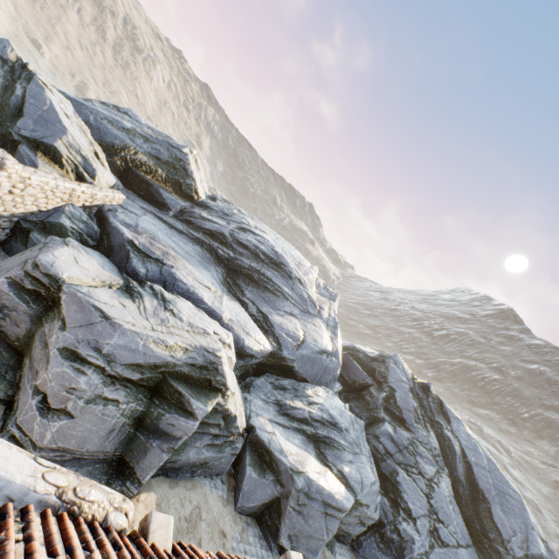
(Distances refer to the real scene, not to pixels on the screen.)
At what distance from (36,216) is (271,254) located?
11.4 metres

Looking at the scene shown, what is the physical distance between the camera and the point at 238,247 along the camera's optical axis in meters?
16.9

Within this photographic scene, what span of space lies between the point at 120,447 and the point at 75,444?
1.05m

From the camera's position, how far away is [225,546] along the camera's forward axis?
779cm

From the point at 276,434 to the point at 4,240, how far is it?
38.4ft

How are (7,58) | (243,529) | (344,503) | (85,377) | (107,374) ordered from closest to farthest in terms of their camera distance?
(85,377)
(107,374)
(243,529)
(344,503)
(7,58)

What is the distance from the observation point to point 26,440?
5555 mm

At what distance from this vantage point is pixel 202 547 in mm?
7277

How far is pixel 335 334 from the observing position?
56.2 feet

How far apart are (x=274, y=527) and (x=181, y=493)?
346 cm

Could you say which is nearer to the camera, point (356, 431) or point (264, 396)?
point (264, 396)

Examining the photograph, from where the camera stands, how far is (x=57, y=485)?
134 inches

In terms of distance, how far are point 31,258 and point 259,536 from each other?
35.3 feet

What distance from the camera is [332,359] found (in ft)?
51.1

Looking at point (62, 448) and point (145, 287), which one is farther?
point (145, 287)

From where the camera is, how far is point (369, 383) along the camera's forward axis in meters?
18.5

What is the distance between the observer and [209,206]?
1970 cm

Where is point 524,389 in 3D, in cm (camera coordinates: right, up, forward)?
(6147, -2750, 7012)

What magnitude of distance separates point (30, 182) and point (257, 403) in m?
11.0

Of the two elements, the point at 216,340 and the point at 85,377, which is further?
the point at 216,340

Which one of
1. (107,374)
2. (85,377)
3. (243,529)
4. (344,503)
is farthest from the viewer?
(344,503)

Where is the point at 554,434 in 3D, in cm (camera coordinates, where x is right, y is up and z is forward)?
(5998, -3385, 6103)

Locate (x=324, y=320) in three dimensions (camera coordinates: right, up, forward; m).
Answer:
(2.85, -2.57, 17.70)
